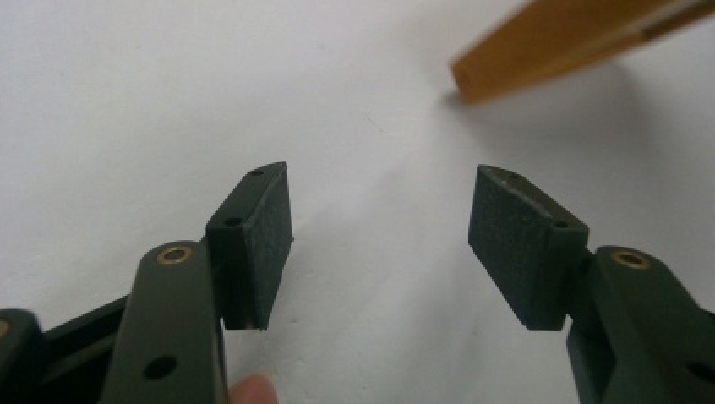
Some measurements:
distance from camera to the spot at (562, 289) (cm): 7.6
true distance the spot at (580, 105) to the spot at (323, 372) (cm): 16.9
camera range to the spot at (649, 271) (cm): 6.6
the spot at (558, 343) depth estimate (cm): 12.3
the spot at (323, 372) vs the spot at (191, 114) nearer: spot at (323, 372)
shallower of the spot at (239, 158) and the spot at (580, 105): spot at (239, 158)
